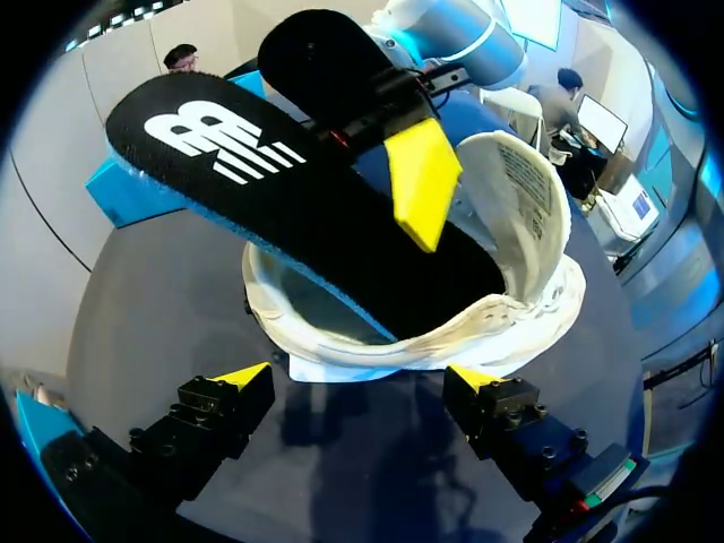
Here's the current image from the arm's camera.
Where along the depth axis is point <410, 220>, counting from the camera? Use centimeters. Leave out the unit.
7.1
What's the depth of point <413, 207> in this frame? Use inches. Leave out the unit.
2.8
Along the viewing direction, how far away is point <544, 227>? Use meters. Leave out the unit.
0.082
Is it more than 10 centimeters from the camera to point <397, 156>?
no
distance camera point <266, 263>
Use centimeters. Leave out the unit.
10.7
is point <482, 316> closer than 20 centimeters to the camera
yes
